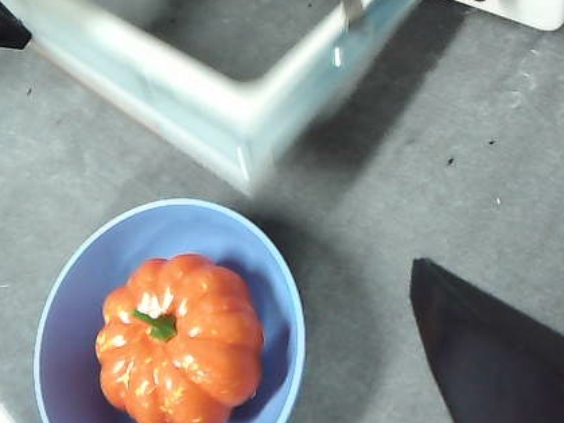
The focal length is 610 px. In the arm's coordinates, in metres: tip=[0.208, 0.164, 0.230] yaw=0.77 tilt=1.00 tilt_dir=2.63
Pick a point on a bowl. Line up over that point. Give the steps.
Bowl: pixel (70, 350)
Going straight down, the gripper lands at: (373, 418)
Gap right in the picture: about -0.140 m
Gap up in the picture: about 0.031 m
Picture right, in the arm's axes = (cos(yaw), sin(yaw)) = (cos(0.77), sin(0.77)) = (0.718, 0.696)
Picture up, in the arm's axes = (-sin(yaw), cos(yaw)) = (-0.696, 0.718)
Move = gap right * picture right + gap up * picture up = -0.140 * (0.718, 0.696) + 0.031 * (-0.696, 0.718) = (-0.122, -0.075) m
New position = tip + move = (0.208, 0.164) + (-0.122, -0.075) = (0.086, 0.089) m
Distance to move = sqrt((-0.122)^2 + (-0.075)^2) = 0.143 m
Lined up before moving (within 0.02 m)? 0.143 >= 0.02, so no
